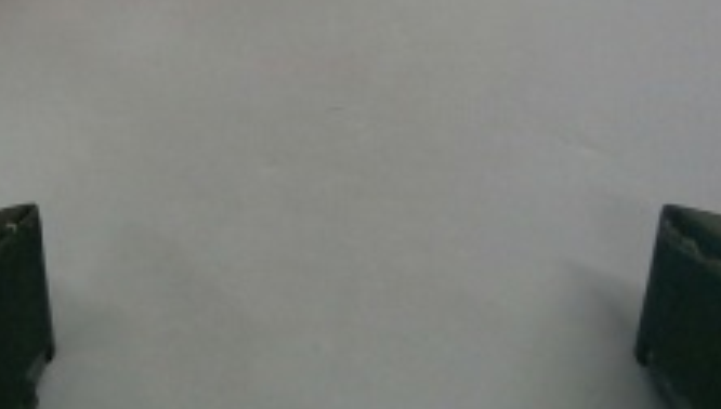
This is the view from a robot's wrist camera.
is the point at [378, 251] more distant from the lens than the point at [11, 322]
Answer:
Yes
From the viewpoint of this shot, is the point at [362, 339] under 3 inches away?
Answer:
No
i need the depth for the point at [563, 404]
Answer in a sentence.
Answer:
Measured from the camera, the point at [563, 404] is 4.1 inches away.
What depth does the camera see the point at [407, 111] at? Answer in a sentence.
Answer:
The camera depth at the point at [407, 111] is 4.9 inches.
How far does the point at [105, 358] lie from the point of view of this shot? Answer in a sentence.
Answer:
The image puts the point at [105, 358] at a depth of 3.9 inches.
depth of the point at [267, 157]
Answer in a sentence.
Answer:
In camera coordinates, the point at [267, 157] has a depth of 4.6 inches.
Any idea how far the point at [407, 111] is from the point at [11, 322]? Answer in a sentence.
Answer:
The point at [407, 111] and the point at [11, 322] are 2.9 inches apart.
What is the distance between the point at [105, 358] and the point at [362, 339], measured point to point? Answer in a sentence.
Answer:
The 3D distance between the point at [105, 358] and the point at [362, 339] comes to 1.5 inches.
